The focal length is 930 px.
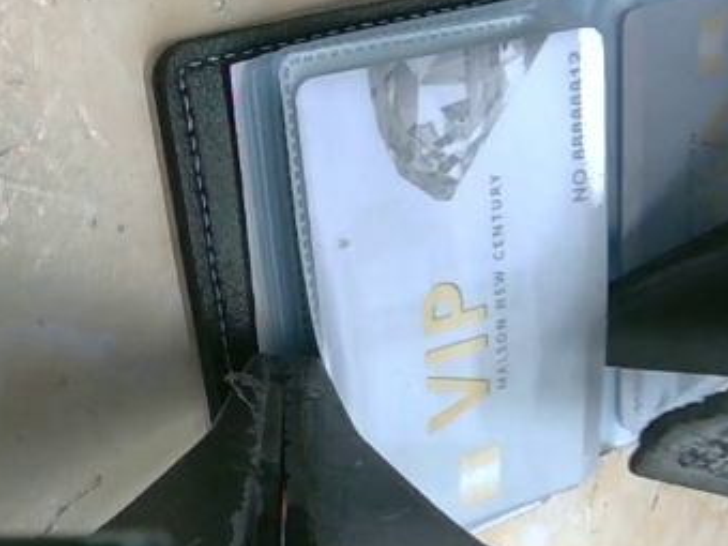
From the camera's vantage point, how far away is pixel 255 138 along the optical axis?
13.1 centimetres

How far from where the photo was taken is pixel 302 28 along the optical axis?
0.137m

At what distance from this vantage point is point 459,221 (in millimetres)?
151

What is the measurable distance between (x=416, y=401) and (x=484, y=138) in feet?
0.145

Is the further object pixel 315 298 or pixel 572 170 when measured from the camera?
pixel 572 170

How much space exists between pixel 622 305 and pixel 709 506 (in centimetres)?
17.0

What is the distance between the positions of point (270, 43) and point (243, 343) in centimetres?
4.5

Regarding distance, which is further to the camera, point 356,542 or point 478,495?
point 478,495

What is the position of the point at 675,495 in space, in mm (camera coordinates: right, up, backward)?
(94, -68, -290)

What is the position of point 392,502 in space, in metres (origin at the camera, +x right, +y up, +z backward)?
(0.003, -0.022, -0.090)

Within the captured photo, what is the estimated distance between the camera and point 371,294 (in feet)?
0.474

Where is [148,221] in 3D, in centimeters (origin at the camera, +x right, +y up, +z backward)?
(-3.1, 0.7, -13.1)

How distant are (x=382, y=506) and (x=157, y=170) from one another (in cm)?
6.4

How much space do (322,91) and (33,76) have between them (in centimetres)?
4.0

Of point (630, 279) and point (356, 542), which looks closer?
point (356, 542)

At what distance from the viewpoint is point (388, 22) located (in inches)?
5.59

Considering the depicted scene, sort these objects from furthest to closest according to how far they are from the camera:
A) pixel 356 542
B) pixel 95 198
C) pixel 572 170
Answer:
pixel 572 170
pixel 95 198
pixel 356 542

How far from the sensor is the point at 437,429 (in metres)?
0.158

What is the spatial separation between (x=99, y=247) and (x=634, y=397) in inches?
4.48

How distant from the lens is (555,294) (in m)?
0.165

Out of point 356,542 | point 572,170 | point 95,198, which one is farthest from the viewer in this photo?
point 572,170

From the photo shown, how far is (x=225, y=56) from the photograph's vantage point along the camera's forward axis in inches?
5.03

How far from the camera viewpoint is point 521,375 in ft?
0.543
